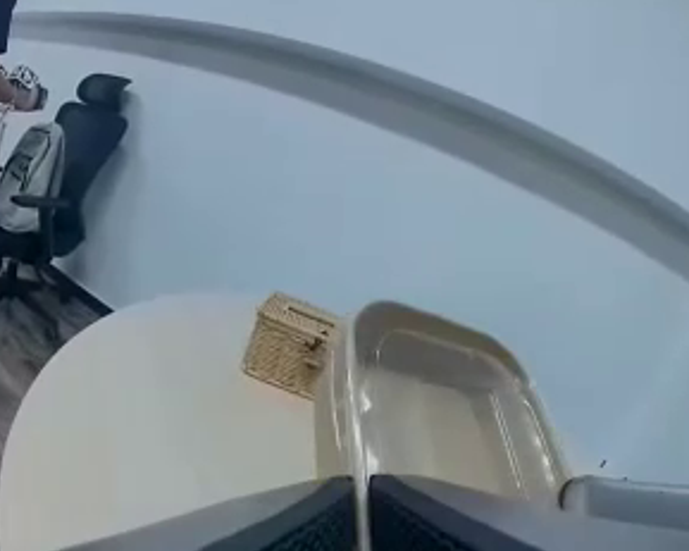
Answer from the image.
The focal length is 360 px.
Prompt: how far away is the surface at (585, 282) from the surface at (208, 192)
Options: 49 centimeters | 86 centimeters | 149 centimeters
Response: 149 centimeters

Prompt: How far off is the surface at (652, 275) from whoever took this picture?
Options: 105 centimeters | 334 centimeters | 59 centimeters | 188 centimeters
Response: 105 centimeters

Prompt: In this picture, how far from the camera is the surface at (208, 192)?
Options: 43 centimeters | 145 centimeters | 79 centimeters
Response: 145 centimeters

Prompt: What depth does the camera see the surface at (113, 514) at?
Options: 23 centimeters | 42 centimeters
Response: 23 centimeters

